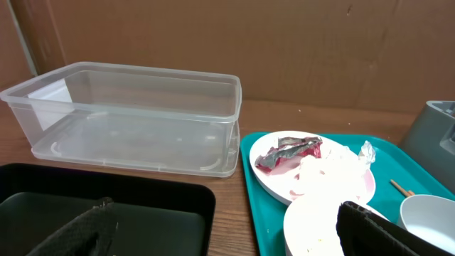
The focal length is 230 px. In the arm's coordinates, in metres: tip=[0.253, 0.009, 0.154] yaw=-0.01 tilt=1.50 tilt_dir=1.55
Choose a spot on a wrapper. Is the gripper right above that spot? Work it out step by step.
Wrapper: at (288, 151)
Where the gripper would land: below the picture
Gap right in the picture ≈ 0.105 m
Gap up in the picture ≈ 0.218 m
Picture right, in the arm's axes = (cos(yaw), sin(yaw)) = (cos(-0.01), sin(-0.01)) = (1.000, -0.010)
Picture up, in the arm's axes = (-sin(yaw), cos(yaw)) = (0.010, 1.000)
Move = gap right × picture right + gap up × picture up = 0.105 × (1.000, -0.010) + 0.218 × (0.010, 1.000) = (0.107, 0.217) m
New position = tip + move = (0.253, 0.009) + (0.107, 0.217) = (0.360, 0.226) m
Distance to move = √(0.107² + 0.217²) = 0.242 m
Lined up (within 0.02 m)? 0.242 ≥ 0.02, so no
